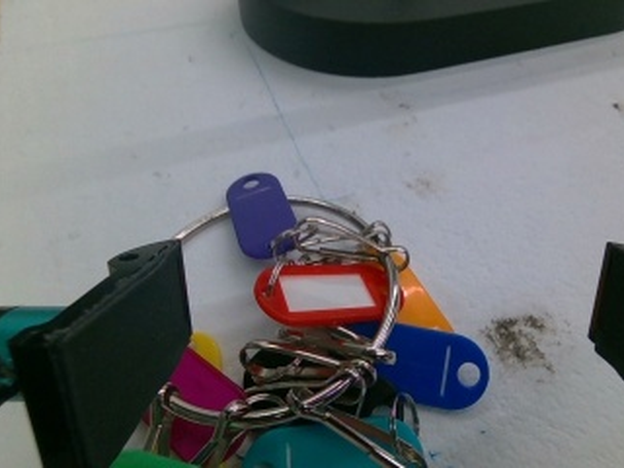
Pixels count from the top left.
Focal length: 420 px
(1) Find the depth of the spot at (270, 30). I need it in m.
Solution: Maybe 0.229 m.
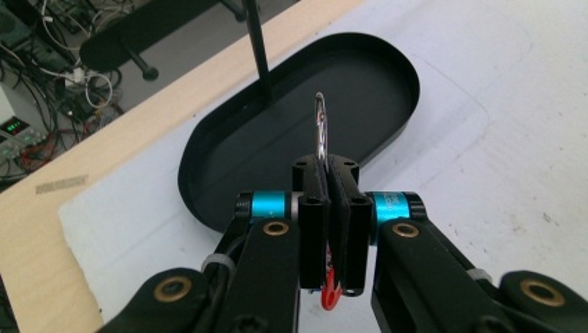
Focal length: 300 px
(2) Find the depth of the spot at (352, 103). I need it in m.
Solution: Maybe 0.366 m.
